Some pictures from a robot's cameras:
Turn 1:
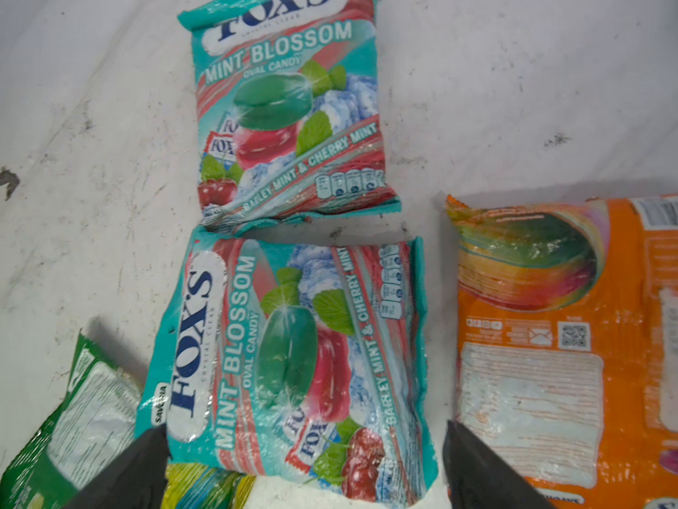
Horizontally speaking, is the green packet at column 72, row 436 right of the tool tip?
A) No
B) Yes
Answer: A
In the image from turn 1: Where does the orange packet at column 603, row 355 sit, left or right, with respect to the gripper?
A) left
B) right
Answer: B
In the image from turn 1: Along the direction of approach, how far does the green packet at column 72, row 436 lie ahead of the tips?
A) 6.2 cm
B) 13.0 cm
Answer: A
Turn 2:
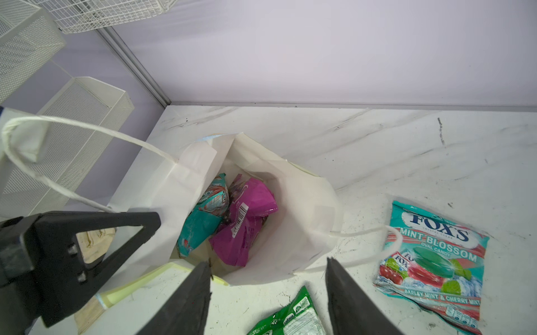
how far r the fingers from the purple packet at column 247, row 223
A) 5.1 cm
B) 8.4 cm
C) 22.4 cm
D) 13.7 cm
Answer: C
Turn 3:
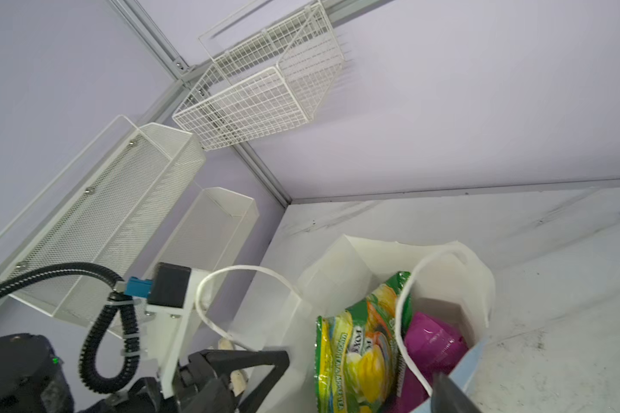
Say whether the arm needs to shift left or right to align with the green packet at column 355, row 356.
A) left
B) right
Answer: B
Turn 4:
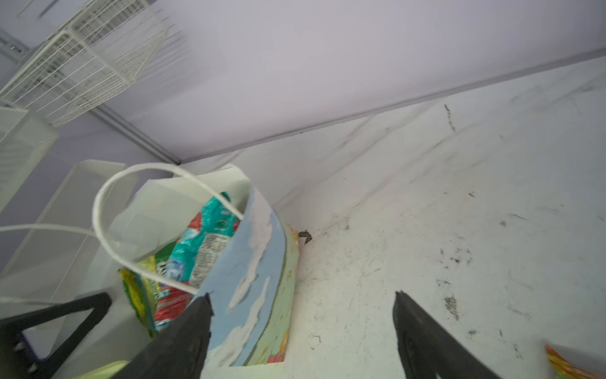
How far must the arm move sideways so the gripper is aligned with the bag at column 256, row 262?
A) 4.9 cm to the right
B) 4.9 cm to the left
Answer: B
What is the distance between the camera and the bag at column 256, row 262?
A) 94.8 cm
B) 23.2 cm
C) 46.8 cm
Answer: B
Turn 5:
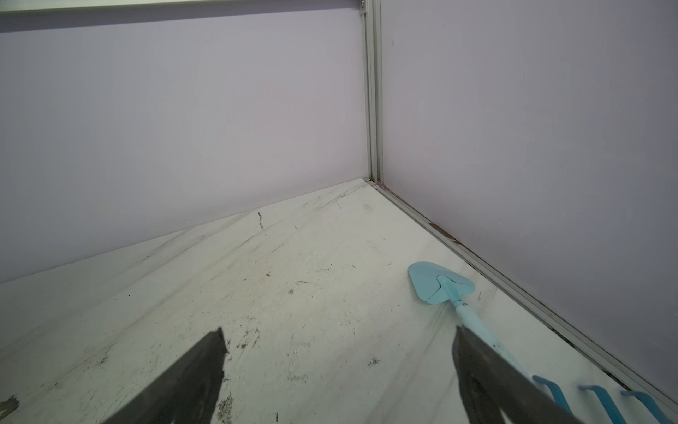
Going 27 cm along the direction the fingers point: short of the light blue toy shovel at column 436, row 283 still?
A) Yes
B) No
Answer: B
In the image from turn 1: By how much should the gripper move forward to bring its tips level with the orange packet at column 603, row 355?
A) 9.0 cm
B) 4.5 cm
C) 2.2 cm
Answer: B
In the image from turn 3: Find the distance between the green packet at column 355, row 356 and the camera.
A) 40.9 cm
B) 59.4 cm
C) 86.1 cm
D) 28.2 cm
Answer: D
